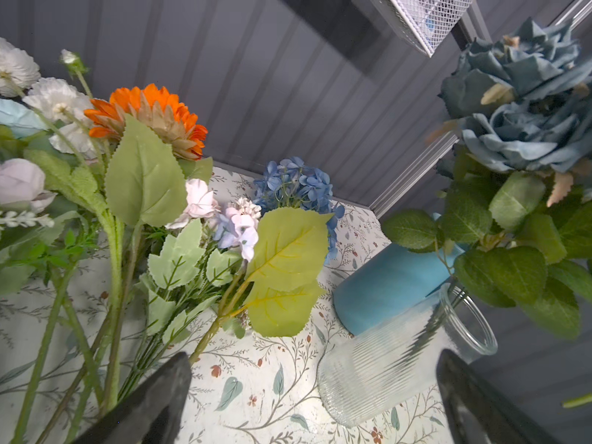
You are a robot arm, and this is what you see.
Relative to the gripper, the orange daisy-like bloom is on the left.
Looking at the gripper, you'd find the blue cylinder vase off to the right in this shot.
